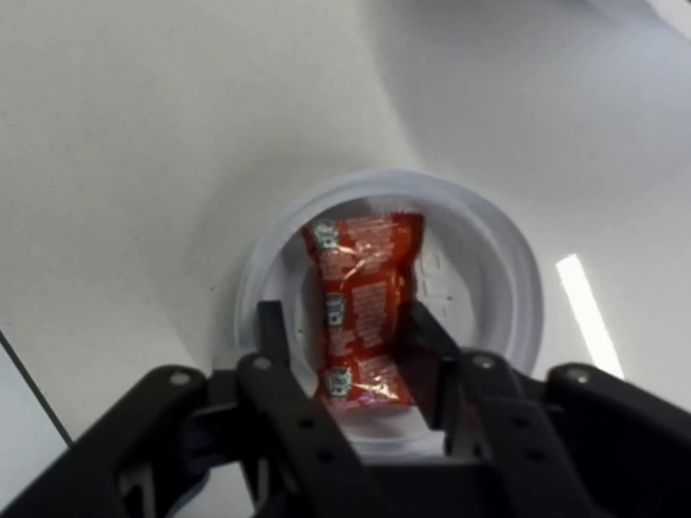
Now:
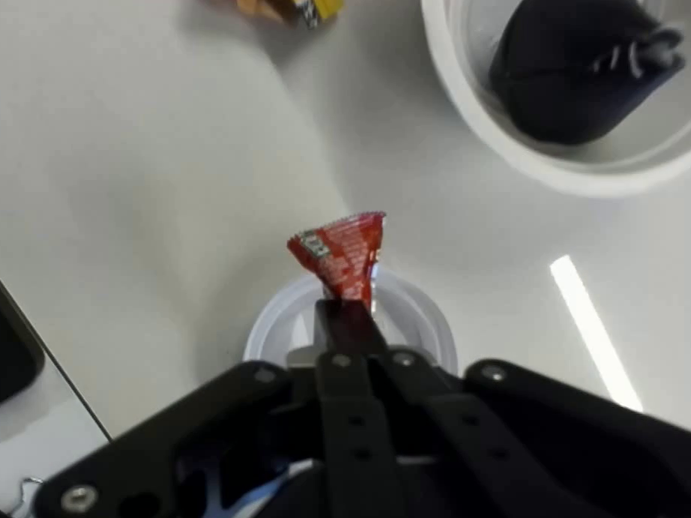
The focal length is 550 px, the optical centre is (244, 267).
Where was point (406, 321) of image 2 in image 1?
[470, 256]
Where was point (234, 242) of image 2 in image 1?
[233, 130]
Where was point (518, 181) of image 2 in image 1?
[633, 79]
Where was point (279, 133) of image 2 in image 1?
out of view
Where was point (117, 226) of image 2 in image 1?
[65, 90]
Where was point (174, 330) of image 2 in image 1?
[140, 249]
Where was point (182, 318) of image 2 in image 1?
[152, 233]
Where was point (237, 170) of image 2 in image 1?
[245, 24]
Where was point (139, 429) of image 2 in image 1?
on the gripper
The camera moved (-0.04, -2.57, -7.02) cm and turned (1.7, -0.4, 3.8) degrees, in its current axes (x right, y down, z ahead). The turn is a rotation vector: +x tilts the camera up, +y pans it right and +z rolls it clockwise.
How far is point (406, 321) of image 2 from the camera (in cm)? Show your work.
In image 1: (470, 256)
Lens distortion: small
With the camera's turn undone = (470, 256) rotated by (-1.7, 0.4, -3.8) degrees = (474, 257)
Disparity in x = 474 - 406 = 68 px
Pixels from centre = 474 - 244 = 230 px
Depth = (focal length × move right - pixels from centre × move ahead) / disparity = (550 × (-0.04) - 230 × (-7.02)) / 68 = (-22 - (-1614.6)) / 68 = 1592.6 / 68 = 23.4 cm
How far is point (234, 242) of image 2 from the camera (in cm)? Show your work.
In image 1: (233, 130)
Lens distortion: small
With the camera's turn undone = (233, 130) rotated by (-1.7, 0.4, -3.8) degrees = (228, 148)
Disparity in y = 148 - 242 = -94 px
Pixels from centre = 148 - 267 = -119 px
Depth = (focal length × move down - pixels from centre × move ahead) / disparity = (550 × (-2.57) - (-119) × (-7.02)) / (-94) = (-1413.5 - 835.38) / (-94) = -2248.88 / (-94) = 23.9 cm
